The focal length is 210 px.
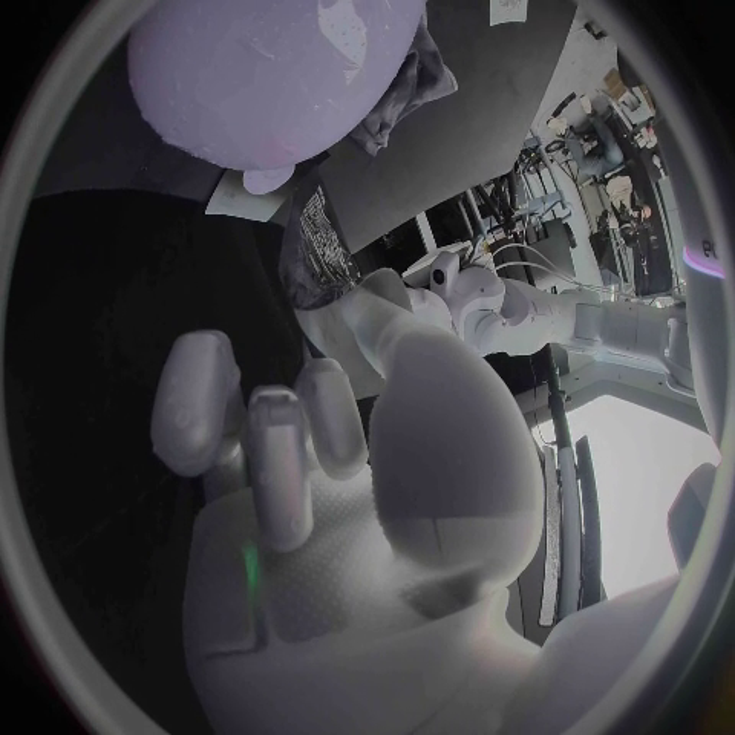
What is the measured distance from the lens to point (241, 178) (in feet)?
0.699

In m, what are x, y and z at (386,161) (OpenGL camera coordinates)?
(0.046, 0.316, -0.319)

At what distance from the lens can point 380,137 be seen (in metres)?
0.229

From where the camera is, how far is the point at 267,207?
0.982 ft

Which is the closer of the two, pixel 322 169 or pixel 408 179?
pixel 322 169

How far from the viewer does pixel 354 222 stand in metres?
0.489

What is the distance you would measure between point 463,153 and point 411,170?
0.431ft

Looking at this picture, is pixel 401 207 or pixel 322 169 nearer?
pixel 322 169

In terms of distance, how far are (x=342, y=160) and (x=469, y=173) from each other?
368 mm

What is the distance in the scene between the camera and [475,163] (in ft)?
1.222

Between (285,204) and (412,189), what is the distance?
12.13 inches

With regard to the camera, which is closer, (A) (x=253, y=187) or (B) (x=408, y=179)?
(A) (x=253, y=187)

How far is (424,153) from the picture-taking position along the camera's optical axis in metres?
0.321

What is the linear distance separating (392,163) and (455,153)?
0.154 metres

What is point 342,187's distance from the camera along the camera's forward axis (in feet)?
1.140

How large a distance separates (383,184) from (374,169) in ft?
0.198

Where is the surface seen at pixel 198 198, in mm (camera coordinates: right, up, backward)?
(-234, 193, -198)

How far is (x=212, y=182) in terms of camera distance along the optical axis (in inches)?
7.61

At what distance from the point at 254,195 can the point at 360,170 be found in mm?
196

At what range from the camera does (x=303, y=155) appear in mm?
96

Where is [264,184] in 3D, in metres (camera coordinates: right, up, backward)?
(-0.152, 0.226, -0.249)
